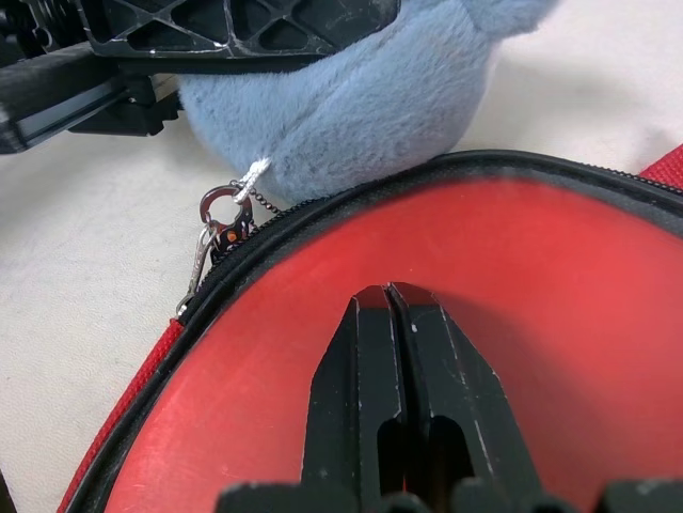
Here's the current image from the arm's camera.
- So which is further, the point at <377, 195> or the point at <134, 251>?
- the point at <134, 251>
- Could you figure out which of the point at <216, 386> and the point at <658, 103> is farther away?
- the point at <658, 103>
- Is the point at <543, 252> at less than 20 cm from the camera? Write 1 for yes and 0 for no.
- 1
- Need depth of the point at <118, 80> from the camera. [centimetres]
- around 10.8 cm
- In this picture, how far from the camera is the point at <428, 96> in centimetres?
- around 9.8 cm
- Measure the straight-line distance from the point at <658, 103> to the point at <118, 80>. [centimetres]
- around 17.3 cm
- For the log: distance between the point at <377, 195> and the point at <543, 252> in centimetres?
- around 4.4 cm
